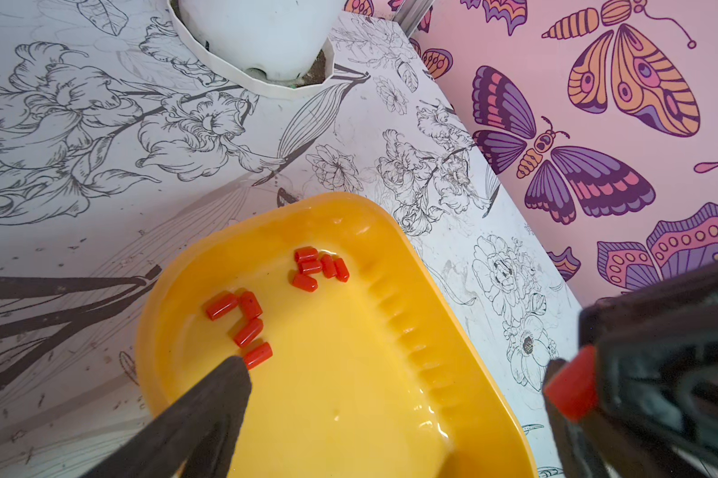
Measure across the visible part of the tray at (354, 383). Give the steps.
Actual size: about 18.9 cm
Opposite edges: (137, 335), (466, 335)
Size in the image = 466 - 137 = 329 px
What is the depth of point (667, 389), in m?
0.06
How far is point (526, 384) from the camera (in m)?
0.33
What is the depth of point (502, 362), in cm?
32.6
